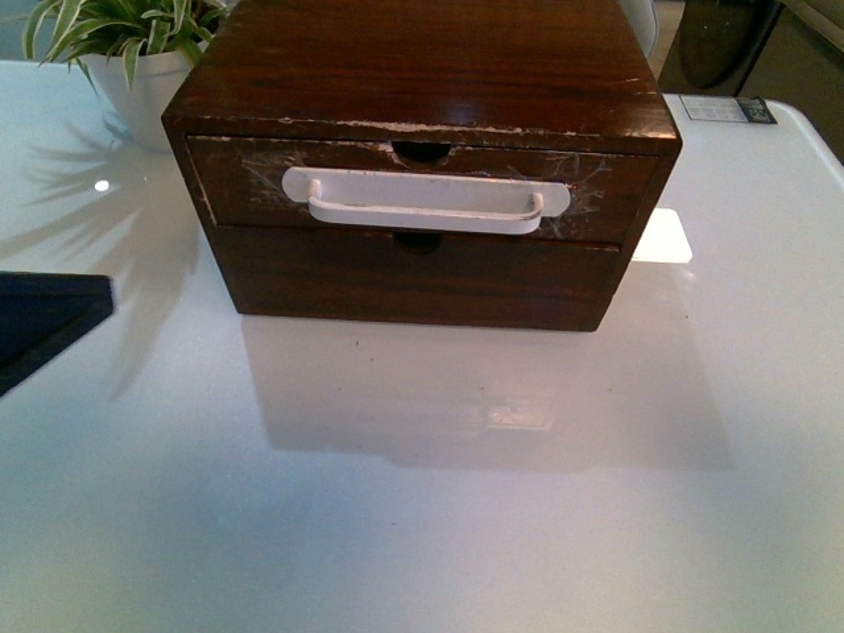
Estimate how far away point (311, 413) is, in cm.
48.3
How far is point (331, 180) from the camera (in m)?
0.365
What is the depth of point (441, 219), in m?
0.364
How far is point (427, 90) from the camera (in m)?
0.383
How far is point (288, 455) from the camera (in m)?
0.450
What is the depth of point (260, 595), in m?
0.370
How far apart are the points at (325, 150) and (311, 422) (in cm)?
24.9
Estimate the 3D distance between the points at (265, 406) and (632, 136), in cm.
36.3
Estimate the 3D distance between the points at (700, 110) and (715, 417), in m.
0.563
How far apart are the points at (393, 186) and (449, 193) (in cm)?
4.6
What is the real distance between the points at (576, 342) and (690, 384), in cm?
11.3
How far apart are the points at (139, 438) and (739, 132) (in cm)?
88.0
